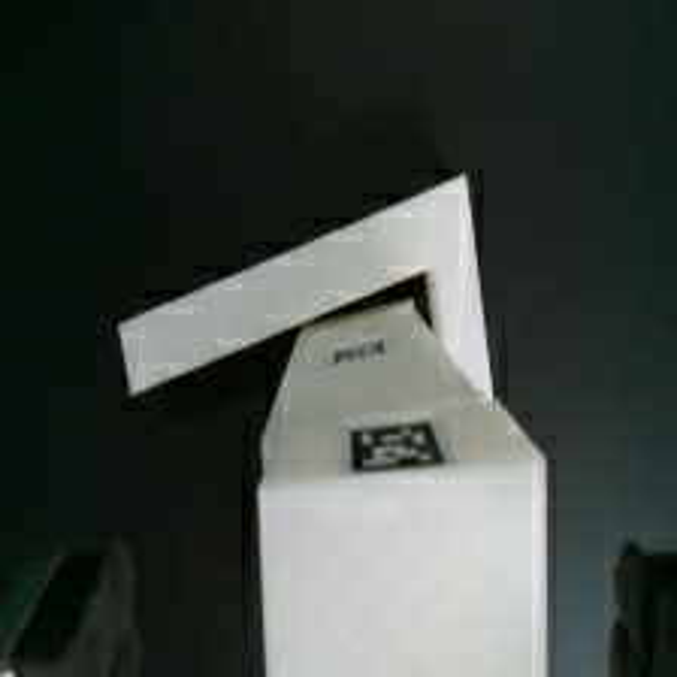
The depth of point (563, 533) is 268 mm.
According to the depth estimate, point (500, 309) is 259 mm from the camera.
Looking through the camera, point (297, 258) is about 228 mm away.
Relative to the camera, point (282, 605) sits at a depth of 99 mm.
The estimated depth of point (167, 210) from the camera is 256 mm.
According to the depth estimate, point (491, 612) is 98 mm from the camera.
